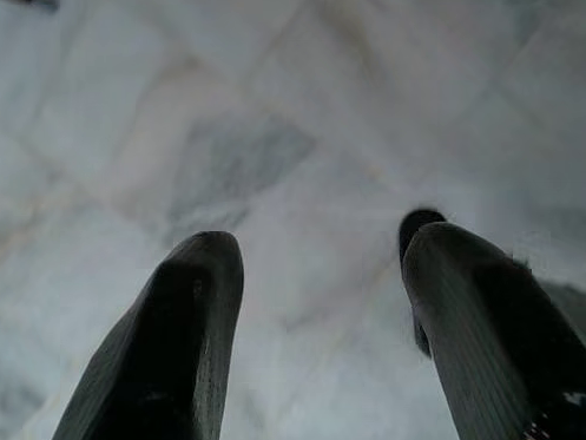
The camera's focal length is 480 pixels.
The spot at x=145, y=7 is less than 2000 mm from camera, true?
Yep
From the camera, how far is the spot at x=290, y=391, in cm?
66.1 cm
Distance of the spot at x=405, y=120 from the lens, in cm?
64.7 cm
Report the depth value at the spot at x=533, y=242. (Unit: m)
0.625 m
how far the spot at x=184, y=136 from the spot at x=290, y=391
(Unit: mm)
392 mm
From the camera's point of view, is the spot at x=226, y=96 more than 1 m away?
Nope
